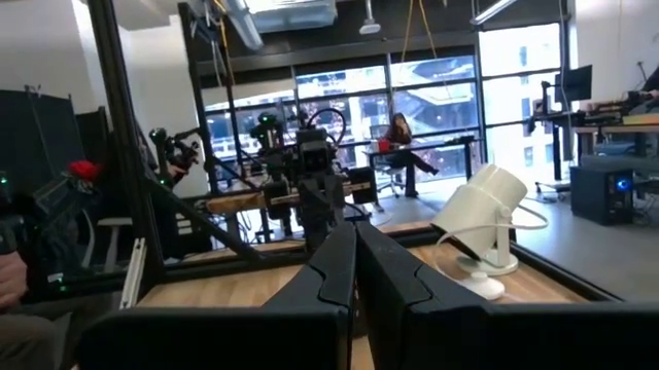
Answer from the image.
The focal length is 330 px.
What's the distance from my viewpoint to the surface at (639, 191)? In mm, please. Depth: 2798 mm.
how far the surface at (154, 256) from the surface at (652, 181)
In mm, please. Best guess: 3668 mm.
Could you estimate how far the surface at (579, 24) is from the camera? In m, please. 3.731 m.
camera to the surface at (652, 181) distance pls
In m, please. Close to 2.743 m.
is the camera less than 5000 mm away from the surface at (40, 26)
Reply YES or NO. YES.
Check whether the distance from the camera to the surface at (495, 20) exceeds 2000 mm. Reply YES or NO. YES.
